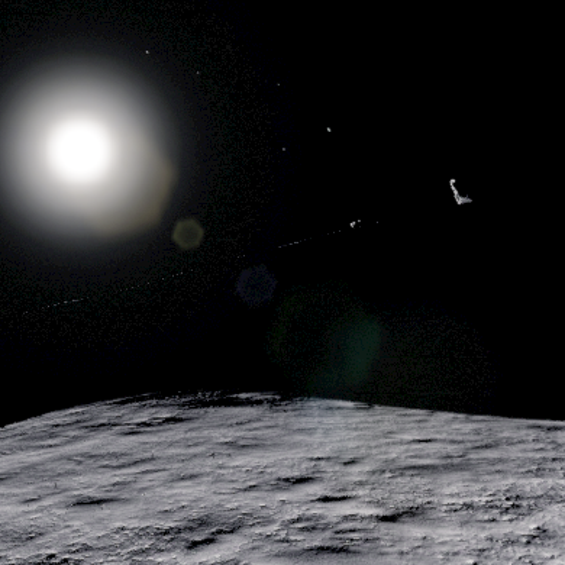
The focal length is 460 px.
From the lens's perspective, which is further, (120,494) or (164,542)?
(120,494)

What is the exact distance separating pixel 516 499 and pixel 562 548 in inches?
66.3

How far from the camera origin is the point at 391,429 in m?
12.2

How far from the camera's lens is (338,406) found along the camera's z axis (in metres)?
15.4

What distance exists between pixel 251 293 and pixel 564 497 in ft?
216

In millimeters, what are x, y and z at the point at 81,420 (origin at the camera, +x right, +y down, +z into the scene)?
(-7374, 5145, 16250)

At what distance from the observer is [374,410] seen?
47.8ft

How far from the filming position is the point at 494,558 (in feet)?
17.8

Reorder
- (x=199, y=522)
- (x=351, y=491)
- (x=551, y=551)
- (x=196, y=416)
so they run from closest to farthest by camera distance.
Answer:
(x=551, y=551), (x=199, y=522), (x=351, y=491), (x=196, y=416)

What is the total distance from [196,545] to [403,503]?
3.10m

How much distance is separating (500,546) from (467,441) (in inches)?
211

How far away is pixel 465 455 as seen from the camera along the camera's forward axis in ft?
32.0

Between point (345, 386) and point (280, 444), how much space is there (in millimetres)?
7607

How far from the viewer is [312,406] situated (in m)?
15.7

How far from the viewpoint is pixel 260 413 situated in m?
15.0

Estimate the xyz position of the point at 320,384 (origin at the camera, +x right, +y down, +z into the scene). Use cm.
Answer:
(136, 418, 1922)

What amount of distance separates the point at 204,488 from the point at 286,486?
1.42 meters

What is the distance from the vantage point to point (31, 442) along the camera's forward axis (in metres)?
13.6

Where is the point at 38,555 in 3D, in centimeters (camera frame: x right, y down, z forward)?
(-321, 361, 584)

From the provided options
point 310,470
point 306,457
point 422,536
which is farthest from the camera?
point 306,457

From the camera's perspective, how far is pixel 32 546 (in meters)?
6.11

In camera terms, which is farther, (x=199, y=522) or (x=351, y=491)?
(x=351, y=491)

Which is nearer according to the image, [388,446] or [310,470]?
[310,470]
